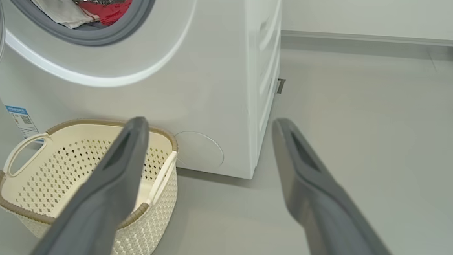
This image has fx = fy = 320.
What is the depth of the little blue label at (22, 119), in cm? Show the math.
Actual span ≈ 7.7 cm
Endpoints: (14, 106), (32, 135)
Span in the image = √((32 - 14)² + (135 - 106)²) = 34 px
Distance from the camera = focal length · actual span / span in the image = 320 · 7.7 / 34 = 72.5 cm
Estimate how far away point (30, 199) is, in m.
0.569
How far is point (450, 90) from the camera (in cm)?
78.9
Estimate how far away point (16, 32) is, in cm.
59.6
